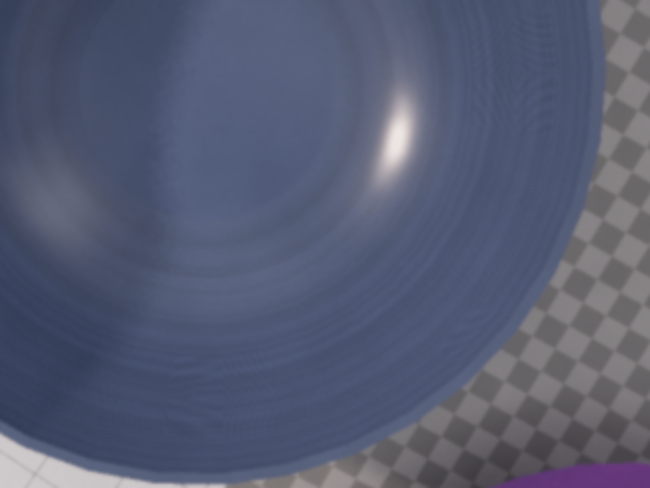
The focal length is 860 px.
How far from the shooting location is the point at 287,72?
25.7 centimetres

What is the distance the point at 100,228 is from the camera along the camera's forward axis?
0.257 metres

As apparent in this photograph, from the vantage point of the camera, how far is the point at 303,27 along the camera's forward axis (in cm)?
25.5

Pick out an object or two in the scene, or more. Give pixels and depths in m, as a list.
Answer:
- bowl (193, 80): 0.255 m

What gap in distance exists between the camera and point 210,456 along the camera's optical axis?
0.714 feet

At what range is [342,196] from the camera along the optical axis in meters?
0.262

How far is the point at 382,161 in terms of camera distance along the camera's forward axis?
258mm

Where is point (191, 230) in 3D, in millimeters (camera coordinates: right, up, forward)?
(-41, 4, 262)

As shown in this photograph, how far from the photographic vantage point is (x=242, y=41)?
0.833 feet

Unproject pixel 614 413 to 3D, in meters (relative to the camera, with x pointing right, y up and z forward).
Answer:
(0.093, -0.054, 0.292)

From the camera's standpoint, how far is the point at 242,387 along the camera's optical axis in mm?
239
